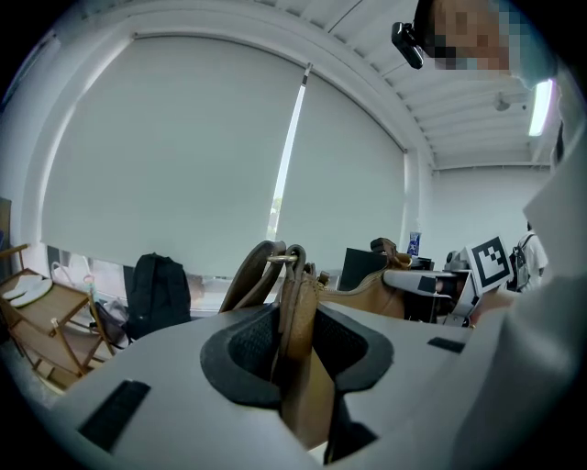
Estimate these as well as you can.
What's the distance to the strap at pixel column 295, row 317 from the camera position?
I'd estimate 3.4 inches.
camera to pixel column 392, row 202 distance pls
About 57.8 inches.
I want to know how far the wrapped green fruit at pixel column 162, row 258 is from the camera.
No wrapped green fruit in view, so I can't say.
